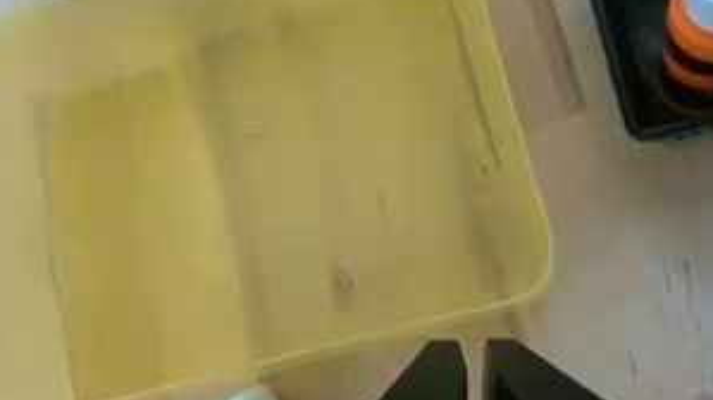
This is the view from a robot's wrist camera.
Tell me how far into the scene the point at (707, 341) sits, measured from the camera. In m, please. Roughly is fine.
about 0.29 metres
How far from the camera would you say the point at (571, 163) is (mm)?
about 330 millimetres
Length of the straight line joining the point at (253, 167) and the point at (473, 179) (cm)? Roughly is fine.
about 11 centimetres
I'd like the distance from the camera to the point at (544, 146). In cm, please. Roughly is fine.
about 34 centimetres
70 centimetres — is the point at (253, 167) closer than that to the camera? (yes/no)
yes
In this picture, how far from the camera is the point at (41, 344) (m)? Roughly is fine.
about 0.38 metres
